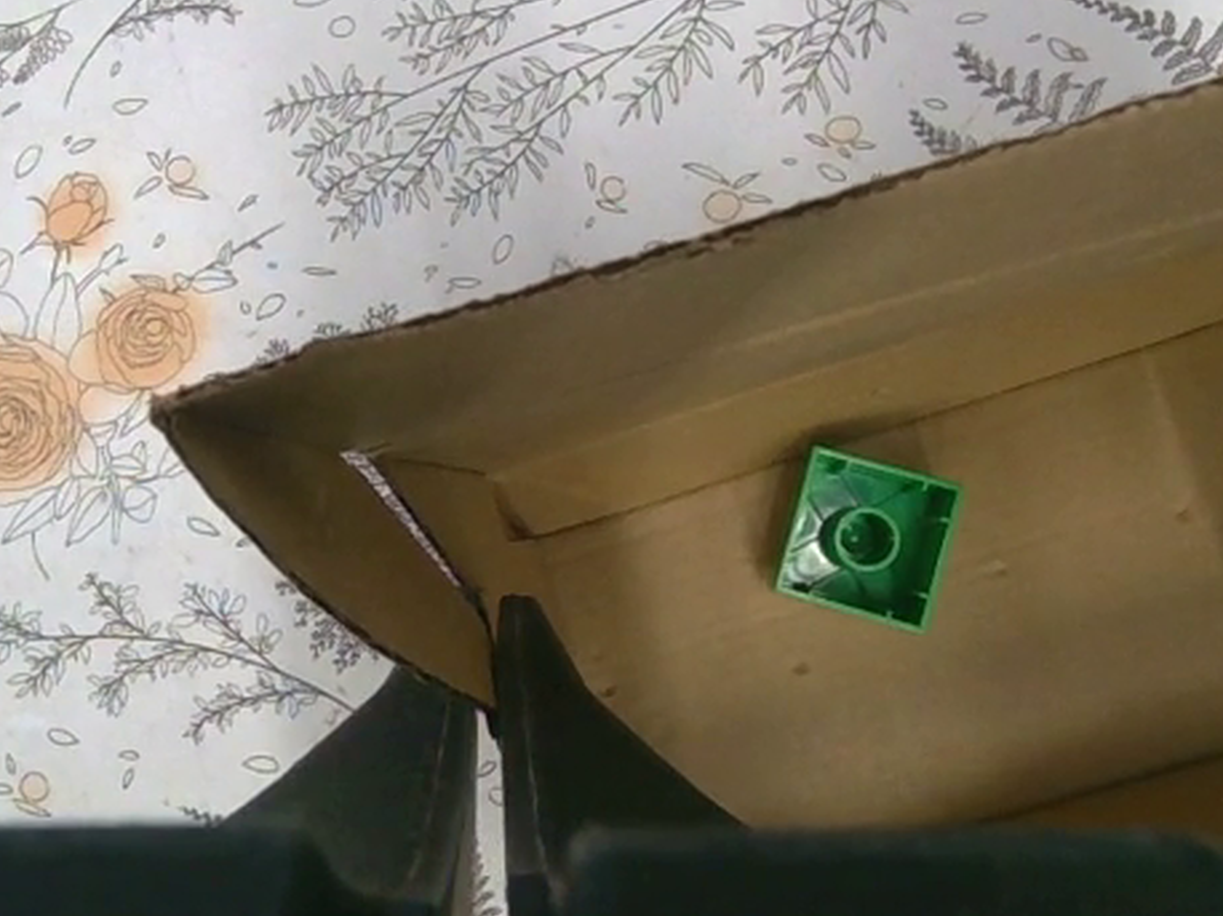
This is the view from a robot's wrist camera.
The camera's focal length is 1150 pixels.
> What's the minimum gripper opening that fits around the green cube?
3.2 centimetres
> i need the depth for the box at (1197, 319)
24.4 centimetres
